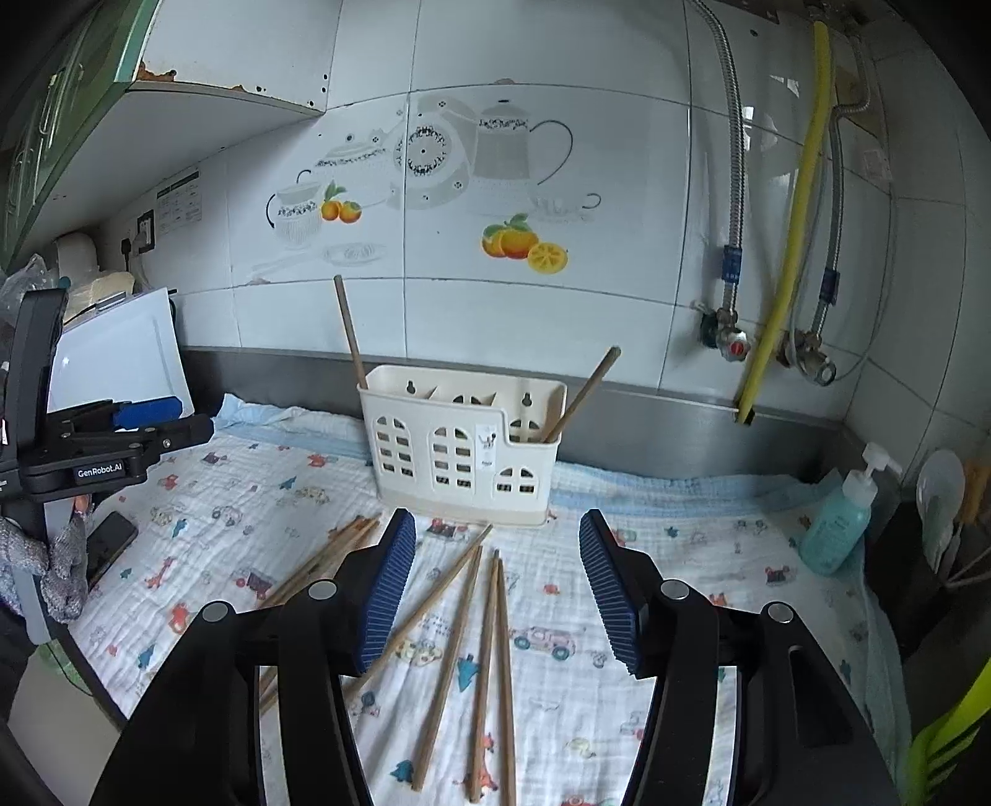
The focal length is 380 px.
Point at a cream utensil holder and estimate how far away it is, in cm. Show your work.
Position in the image: (461, 442)
Edges: (367, 436), (556, 455)
Apparent size = √((556 - 367)² + (455 - 436)²) = 190 px
True size ≈ 18.7 cm
Distance from the camera = focal length · true size / apparent size = 380 · 18.7 / 190 = 37.4 cm
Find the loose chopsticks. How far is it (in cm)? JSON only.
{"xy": [486, 651], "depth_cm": 26.0}
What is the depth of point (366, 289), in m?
0.462
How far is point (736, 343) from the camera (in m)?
0.329
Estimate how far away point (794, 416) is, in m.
0.401
